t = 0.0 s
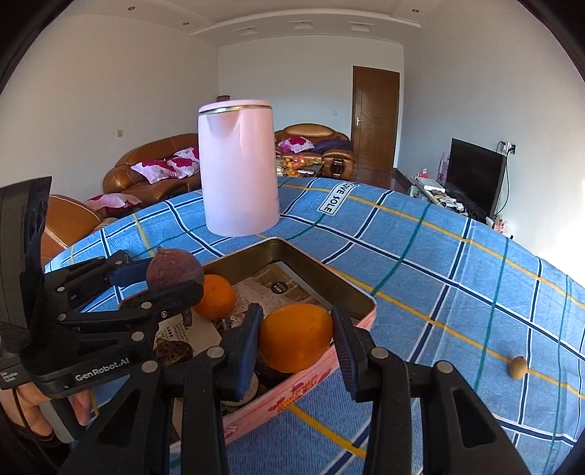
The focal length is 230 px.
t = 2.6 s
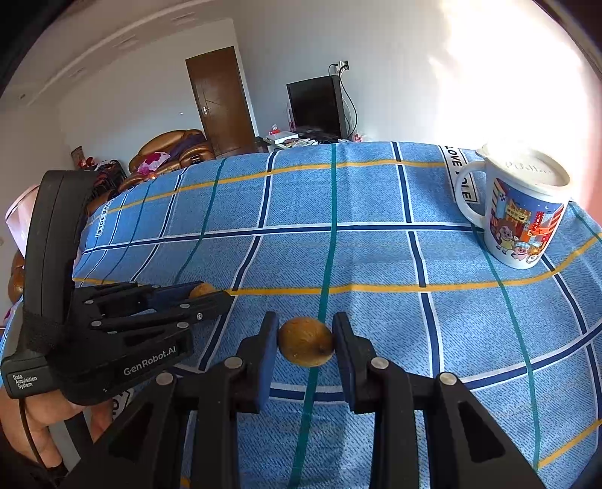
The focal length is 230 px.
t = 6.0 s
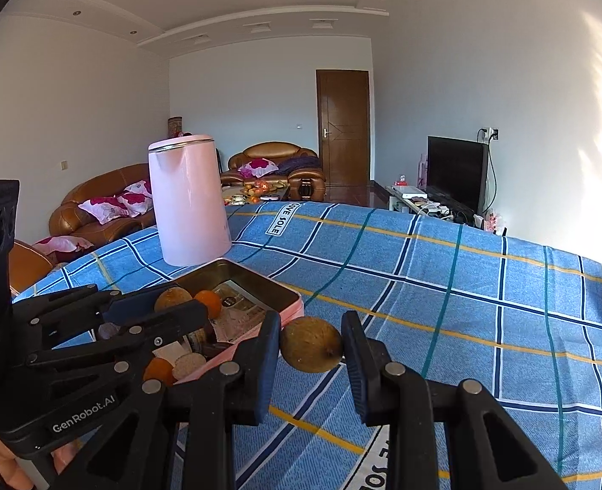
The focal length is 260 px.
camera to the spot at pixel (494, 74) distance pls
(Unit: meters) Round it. 1.0
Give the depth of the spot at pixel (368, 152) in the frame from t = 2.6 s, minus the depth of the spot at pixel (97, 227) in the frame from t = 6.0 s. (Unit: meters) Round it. -1.4
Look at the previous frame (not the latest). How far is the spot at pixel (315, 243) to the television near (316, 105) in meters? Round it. 1.6
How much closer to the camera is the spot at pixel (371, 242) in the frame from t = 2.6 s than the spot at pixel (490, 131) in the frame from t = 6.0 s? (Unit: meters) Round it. 1.0
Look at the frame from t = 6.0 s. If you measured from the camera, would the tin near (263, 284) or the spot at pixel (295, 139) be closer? tin near (263, 284)
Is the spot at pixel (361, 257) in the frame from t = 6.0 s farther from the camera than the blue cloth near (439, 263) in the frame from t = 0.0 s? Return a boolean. True
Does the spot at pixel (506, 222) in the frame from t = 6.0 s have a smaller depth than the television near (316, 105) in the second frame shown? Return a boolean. True
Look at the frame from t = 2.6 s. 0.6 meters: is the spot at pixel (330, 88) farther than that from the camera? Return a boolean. True
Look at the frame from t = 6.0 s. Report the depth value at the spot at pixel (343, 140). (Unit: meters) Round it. 4.1
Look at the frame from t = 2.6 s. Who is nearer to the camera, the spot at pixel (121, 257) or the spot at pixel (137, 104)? spot at pixel (121, 257)
